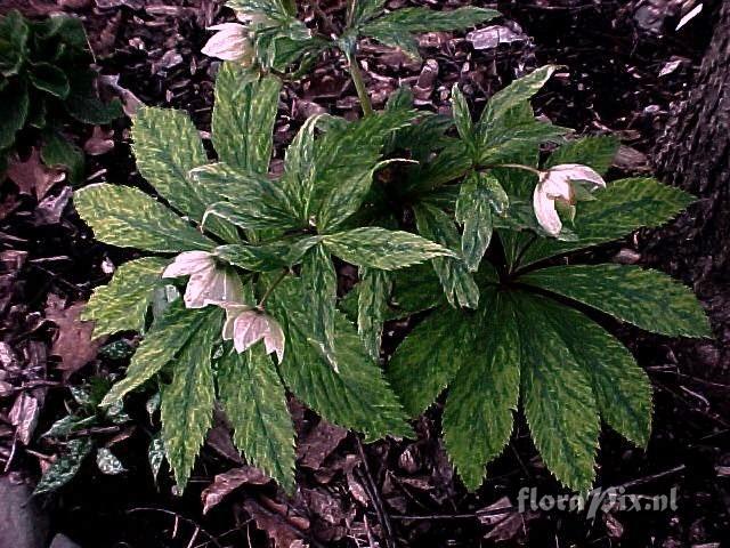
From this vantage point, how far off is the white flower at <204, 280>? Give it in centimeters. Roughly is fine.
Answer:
about 69 cm
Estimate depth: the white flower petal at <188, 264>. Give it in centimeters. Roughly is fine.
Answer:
about 69 cm
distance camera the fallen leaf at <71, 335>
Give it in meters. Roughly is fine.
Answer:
about 0.98 m
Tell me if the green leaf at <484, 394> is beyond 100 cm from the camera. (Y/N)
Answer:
N
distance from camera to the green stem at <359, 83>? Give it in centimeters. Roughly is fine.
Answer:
about 77 cm
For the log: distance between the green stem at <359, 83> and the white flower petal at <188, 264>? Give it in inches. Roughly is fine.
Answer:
about 7 in
